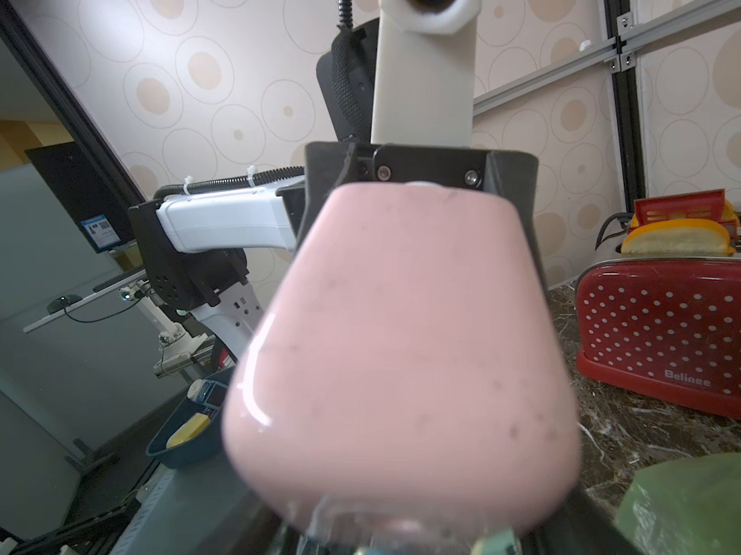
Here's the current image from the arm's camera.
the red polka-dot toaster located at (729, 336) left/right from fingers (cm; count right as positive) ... +33.9
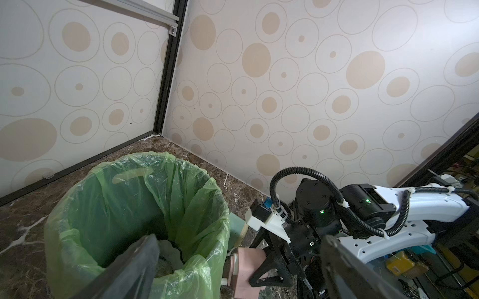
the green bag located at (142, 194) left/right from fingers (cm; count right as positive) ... -17.5
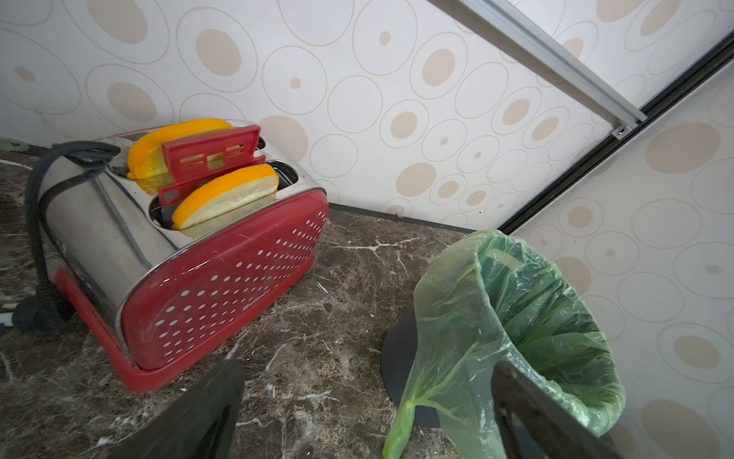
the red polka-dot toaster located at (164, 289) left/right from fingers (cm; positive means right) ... -15.4
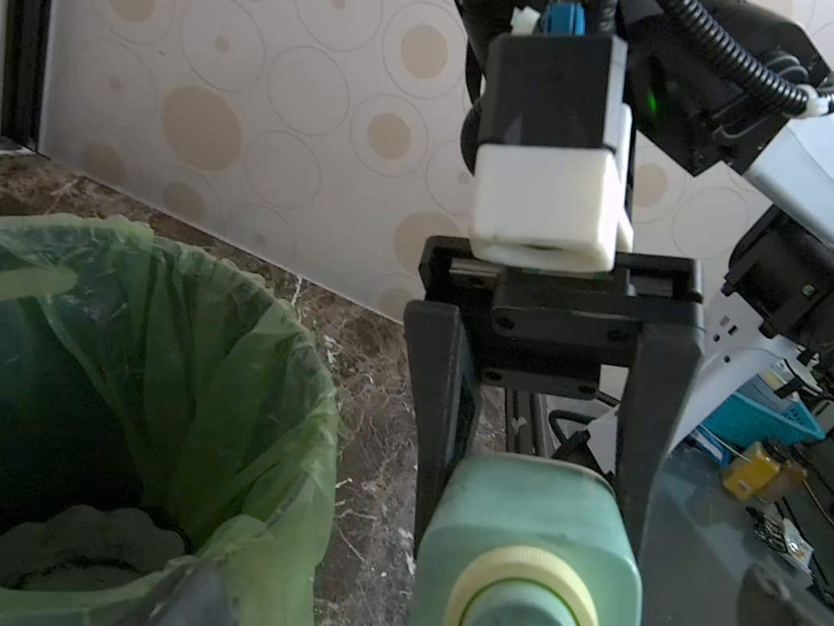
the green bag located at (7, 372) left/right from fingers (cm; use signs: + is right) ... -26.3
